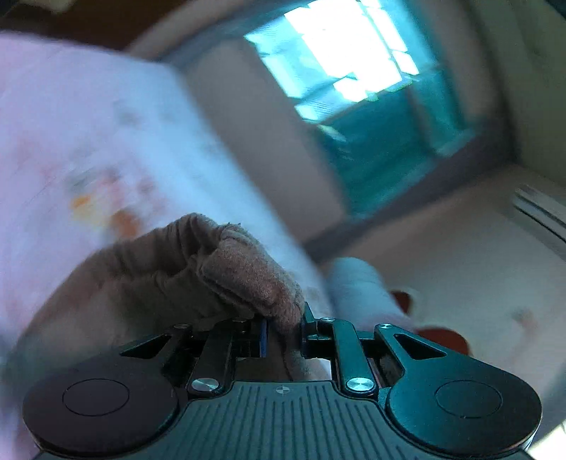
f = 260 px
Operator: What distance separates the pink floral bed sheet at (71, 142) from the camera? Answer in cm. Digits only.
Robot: 24.5
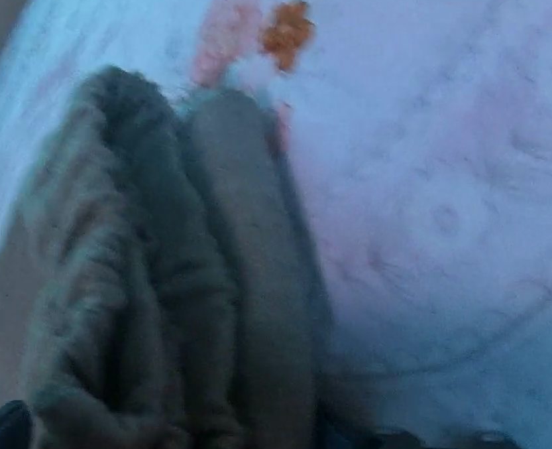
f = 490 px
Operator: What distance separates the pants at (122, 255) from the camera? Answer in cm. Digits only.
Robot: 11.4
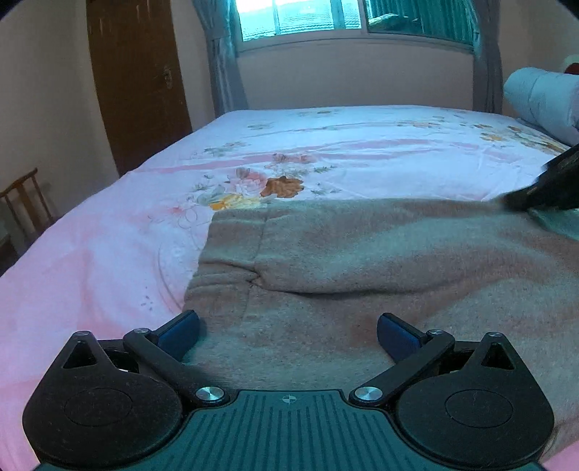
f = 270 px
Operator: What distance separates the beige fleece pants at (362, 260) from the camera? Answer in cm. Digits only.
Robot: 17.2
